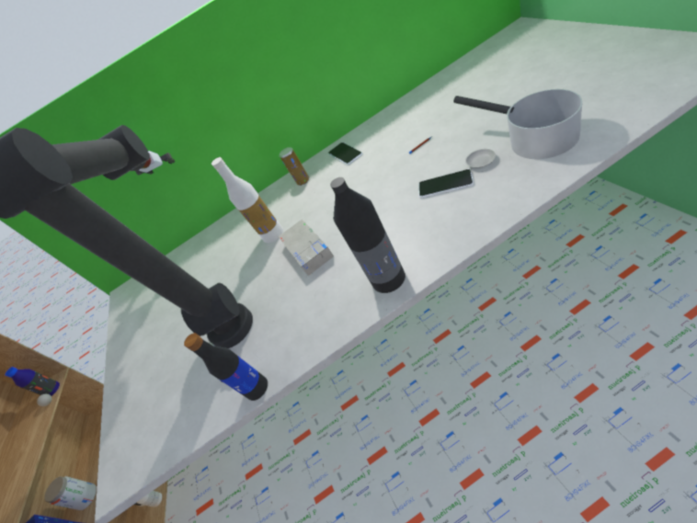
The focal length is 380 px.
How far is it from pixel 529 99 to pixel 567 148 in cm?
17.9

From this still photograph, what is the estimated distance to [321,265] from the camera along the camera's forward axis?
1.052 meters

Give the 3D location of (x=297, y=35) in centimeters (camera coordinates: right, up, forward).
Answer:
(-16.6, 73.3, 121.7)

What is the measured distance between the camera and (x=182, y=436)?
0.874 meters

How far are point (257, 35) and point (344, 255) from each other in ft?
2.465

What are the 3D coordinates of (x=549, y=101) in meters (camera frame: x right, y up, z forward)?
(0.541, 0.432, 1.021)

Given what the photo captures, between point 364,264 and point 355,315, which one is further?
point 355,315

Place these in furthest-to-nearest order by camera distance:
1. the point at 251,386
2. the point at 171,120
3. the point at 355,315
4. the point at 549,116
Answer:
the point at 171,120
the point at 549,116
the point at 355,315
the point at 251,386

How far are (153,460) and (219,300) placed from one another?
0.386 metres

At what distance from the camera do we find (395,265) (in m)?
0.862

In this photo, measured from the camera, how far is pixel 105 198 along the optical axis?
1237 millimetres

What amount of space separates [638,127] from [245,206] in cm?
103.9

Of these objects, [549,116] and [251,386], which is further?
[549,116]

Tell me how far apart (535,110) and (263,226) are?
0.850m

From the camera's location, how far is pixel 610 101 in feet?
3.347

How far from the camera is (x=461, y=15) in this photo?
1.417 meters

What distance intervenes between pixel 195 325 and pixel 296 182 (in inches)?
25.56

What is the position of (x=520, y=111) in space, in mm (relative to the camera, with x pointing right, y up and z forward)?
(475, 414, 1044)

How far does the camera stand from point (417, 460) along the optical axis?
125.5 centimetres

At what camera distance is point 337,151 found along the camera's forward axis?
1.409 metres

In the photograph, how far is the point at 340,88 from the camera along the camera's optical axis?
1.373 meters

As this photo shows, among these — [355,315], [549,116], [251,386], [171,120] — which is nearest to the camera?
[251,386]

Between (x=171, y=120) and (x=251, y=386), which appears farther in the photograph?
(x=171, y=120)
